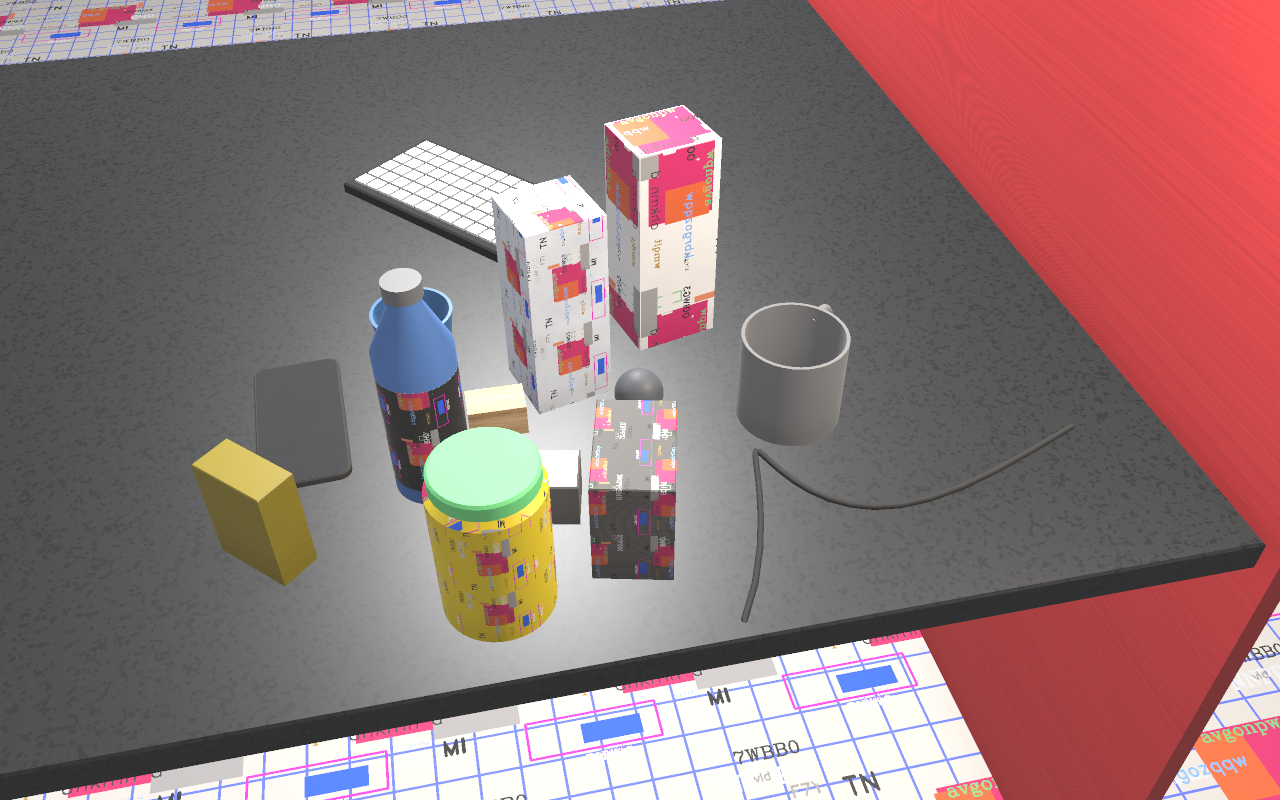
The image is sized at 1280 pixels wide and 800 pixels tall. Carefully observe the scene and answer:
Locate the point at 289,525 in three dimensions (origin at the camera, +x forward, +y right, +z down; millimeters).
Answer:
(815, -256, 92)

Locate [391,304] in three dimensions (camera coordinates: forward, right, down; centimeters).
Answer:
(79.1, -17.6, -6.8)

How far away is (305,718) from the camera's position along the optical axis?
29.67 inches

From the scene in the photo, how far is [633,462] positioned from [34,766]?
441 millimetres

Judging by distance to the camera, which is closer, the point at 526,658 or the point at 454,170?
the point at 526,658

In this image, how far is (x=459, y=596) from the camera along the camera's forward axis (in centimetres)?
76.7

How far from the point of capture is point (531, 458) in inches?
29.10

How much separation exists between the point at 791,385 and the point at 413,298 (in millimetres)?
312

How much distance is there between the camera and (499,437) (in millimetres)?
754

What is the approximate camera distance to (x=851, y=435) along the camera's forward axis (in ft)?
3.151

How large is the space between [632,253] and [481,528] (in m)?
0.359

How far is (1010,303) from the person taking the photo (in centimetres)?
110.2

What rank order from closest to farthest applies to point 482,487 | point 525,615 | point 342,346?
point 482,487 → point 525,615 → point 342,346

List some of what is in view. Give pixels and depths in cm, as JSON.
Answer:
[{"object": "block", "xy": [498, 408], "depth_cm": 94.3}, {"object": "phone", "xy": [303, 421], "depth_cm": 96.4}]

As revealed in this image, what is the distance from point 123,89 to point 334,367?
70.2 centimetres

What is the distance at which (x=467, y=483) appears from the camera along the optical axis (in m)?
0.722

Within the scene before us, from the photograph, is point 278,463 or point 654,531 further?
point 278,463

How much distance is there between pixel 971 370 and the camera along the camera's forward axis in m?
1.025
